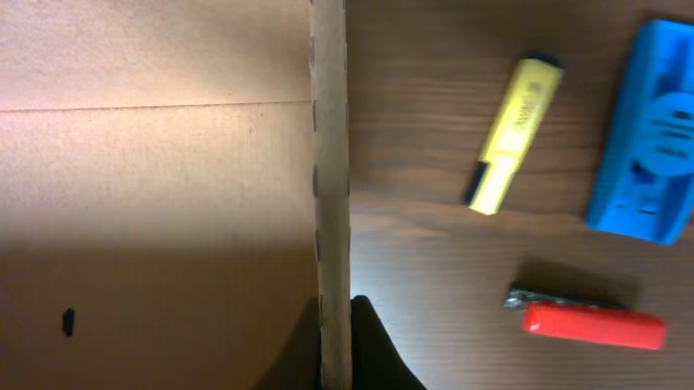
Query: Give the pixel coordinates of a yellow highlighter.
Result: (506, 133)
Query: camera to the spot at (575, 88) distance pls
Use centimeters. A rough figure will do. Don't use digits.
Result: Twenty-five centimetres
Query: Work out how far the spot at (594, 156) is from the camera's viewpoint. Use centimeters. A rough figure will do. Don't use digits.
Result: Twenty-five centimetres
